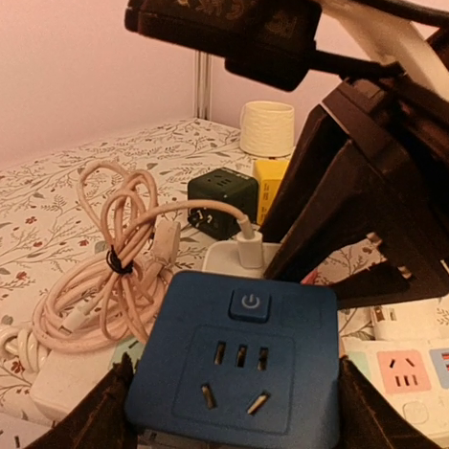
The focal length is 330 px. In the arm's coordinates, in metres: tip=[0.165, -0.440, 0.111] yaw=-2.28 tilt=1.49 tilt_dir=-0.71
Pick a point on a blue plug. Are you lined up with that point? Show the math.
Blue plug: pixel (238, 365)
Going straight down, the gripper lands at: (231, 379)
Offset right in the picture ≈ 0.001 m
Offset up in the picture ≈ -0.001 m
Picture right, in the arm's axes = (cos(yaw), sin(yaw)) = (cos(-2.28), sin(-2.28)) = (-0.651, -0.759)
Picture up, in the arm's axes = (-sin(yaw), cos(yaw)) = (0.759, -0.651)
Move = offset right * picture right + offset up * picture up = 0.001 * (-0.651, -0.759) + (-0.001) * (0.759, -0.651) = (-0.001, 0.000) m
Goal = tip + move = (0.165, -0.440) + (-0.001, 0.000) = (0.164, -0.440) m
Length of the move = sqrt((-0.001)^2 + 0.000^2) = 0.001 m
Lined up (within 0.02 m)? 0.001 < 0.02, so yes
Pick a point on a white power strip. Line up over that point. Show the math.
White power strip: pixel (437, 382)
Going straight down, the gripper lands at: (231, 379)
Offset right in the picture ≈ 0.136 m
Offset up in the picture ≈ 0.031 m
Picture right, in the arm's axes = (cos(yaw), sin(yaw)) = (cos(-2.28), sin(-2.28)) = (-0.651, -0.759)
Picture up, in the arm's axes = (-sin(yaw), cos(yaw)) = (0.759, -0.651)
Move = offset right * picture right + offset up * picture up = 0.136 * (-0.651, -0.759) + 0.031 * (0.759, -0.651) = (-0.065, -0.123) m
Goal = tip + move = (0.165, -0.440) + (-0.065, -0.123) = (0.100, -0.563) m
Length of the move = sqrt((-0.065)^2 + (-0.123)^2) = 0.139 m
Lined up before moving (within 0.02 m)? 0.139 >= 0.02, so no
